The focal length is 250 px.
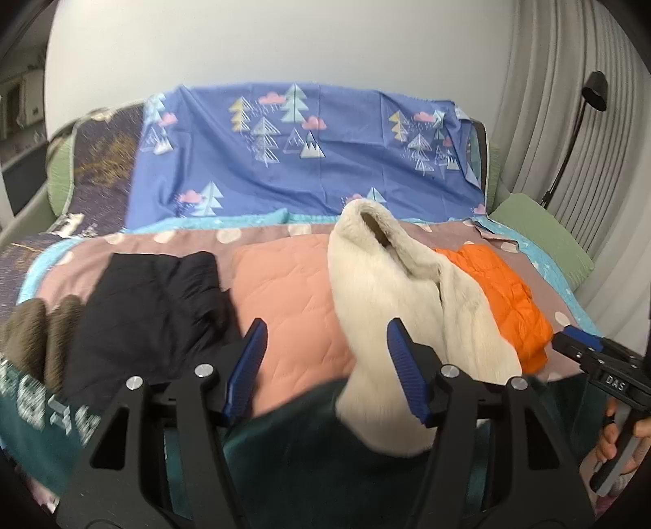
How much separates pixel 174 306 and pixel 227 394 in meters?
0.267

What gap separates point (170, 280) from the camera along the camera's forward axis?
0.993ft

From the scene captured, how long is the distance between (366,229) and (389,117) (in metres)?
0.795

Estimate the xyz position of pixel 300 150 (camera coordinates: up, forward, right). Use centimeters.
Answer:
(39.1, 82.9, -8.2)

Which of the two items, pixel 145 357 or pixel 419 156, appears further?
pixel 419 156

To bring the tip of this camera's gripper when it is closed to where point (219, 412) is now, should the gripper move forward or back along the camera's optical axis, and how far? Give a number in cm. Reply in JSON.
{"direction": "back", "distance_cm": 7.2}

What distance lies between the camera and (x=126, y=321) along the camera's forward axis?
242mm

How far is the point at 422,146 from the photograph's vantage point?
2.760 ft

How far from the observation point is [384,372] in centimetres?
18.6

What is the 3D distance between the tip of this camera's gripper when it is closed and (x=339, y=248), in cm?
11.8

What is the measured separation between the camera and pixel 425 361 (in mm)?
81

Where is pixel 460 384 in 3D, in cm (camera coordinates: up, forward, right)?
(-4.1, 6.4, 4.5)

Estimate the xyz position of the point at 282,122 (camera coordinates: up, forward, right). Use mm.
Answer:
(495, 795, -147)

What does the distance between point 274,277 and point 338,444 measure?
22.7cm

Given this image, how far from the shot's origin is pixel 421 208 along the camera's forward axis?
883 mm

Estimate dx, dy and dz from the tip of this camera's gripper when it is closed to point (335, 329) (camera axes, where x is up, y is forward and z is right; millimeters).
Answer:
(-47, 151, 14)

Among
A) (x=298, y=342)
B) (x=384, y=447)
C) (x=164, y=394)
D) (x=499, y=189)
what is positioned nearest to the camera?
(x=164, y=394)

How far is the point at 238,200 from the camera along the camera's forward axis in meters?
0.822

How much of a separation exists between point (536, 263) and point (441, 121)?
65.6cm

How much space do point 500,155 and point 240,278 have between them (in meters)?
1.305

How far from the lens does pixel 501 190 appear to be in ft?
3.117

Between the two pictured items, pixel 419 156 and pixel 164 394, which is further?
pixel 419 156

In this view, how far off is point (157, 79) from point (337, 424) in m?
1.307

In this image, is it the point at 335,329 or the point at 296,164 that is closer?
the point at 335,329

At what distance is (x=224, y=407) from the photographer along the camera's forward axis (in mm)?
60

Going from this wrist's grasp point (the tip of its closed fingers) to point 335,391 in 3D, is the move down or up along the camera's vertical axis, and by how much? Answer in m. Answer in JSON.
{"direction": "down", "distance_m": 0.092}

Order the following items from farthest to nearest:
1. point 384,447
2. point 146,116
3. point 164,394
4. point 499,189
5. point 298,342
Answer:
point 499,189 > point 146,116 > point 298,342 > point 384,447 > point 164,394
